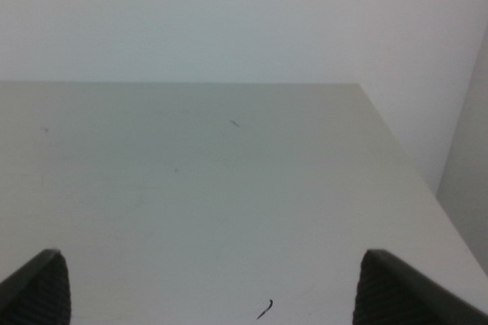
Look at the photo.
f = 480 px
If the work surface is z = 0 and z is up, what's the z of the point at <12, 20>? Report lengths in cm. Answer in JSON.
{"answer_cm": 8.3}
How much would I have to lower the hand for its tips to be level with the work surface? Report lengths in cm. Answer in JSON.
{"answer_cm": 15.6}
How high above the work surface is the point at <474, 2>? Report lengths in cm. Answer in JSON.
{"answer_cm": 10.4}
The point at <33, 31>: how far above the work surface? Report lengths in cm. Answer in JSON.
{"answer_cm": 7.0}
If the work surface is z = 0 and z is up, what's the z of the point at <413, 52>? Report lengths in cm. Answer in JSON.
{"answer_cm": 4.3}
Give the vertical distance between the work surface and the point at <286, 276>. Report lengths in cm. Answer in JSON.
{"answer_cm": 0.0}
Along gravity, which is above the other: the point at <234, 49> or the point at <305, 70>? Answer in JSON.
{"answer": "point at <234, 49>"}
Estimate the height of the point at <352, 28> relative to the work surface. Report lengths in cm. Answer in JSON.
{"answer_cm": 7.3}
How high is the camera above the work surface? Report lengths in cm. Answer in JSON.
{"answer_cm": 24.4}
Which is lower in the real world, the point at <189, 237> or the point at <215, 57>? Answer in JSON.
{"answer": "point at <189, 237>"}
